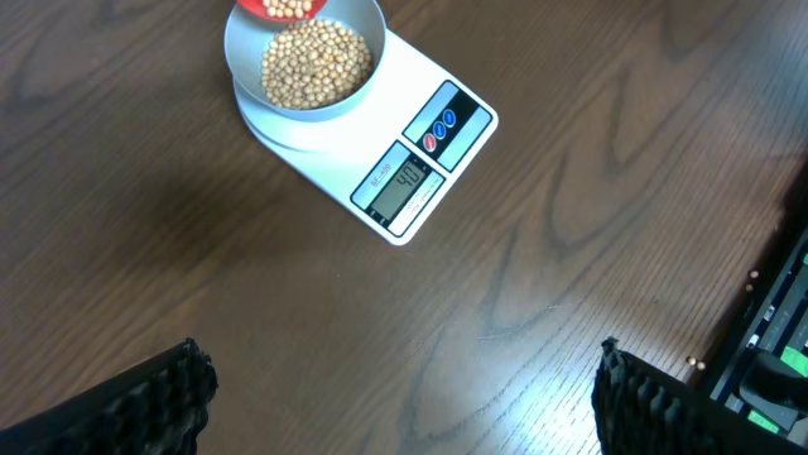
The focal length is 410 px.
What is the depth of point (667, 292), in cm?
36.6
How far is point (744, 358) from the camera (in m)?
0.35
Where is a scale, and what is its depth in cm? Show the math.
Pixel: (385, 156)
Edges: (308, 180), (411, 47)
Size in the image = √((411 − 308)² + (180 − 47)²) = 168 px
Real size ≈ 15.3 cm
Depth = focal length × real size / size in the image = 410 × 15.3 / 168 = 37.3 cm
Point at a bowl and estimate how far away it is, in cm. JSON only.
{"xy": [250, 32], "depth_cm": 32.2}
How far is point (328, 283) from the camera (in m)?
0.36
